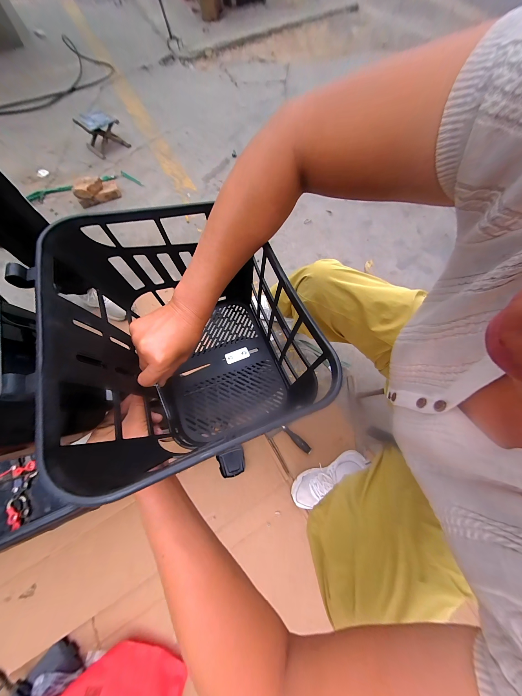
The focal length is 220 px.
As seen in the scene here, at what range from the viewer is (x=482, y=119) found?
0.433 feet

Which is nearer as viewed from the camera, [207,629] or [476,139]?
[476,139]

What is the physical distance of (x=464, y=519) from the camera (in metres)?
0.178

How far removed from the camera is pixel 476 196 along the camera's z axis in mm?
164

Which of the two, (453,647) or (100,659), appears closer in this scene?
(453,647)

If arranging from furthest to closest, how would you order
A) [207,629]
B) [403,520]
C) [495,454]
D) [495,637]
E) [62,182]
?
[62,182] > [403,520] > [207,629] > [495,454] > [495,637]

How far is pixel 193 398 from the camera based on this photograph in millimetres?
374

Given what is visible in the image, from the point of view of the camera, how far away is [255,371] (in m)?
0.411

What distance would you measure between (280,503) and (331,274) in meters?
0.709

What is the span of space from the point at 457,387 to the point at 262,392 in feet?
0.860

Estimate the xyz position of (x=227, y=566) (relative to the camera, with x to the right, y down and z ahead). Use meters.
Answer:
(-0.036, 0.231, 0.233)

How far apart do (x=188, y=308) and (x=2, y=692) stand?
42.80 inches

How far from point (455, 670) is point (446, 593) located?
0.198 metres

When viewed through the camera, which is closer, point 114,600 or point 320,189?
point 320,189

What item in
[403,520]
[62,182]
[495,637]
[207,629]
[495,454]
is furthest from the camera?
[62,182]

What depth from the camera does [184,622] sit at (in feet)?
0.650

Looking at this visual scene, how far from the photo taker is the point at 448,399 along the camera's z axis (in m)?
0.223

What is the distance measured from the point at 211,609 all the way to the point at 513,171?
16.23 inches

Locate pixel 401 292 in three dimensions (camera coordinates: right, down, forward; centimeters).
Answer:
(30.4, -12.1, 47.9)

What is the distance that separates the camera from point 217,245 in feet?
0.860

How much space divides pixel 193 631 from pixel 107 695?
72.4 centimetres

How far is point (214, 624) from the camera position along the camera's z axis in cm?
19.6

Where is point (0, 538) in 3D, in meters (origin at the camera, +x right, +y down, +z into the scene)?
(-0.502, 0.368, 0.427)
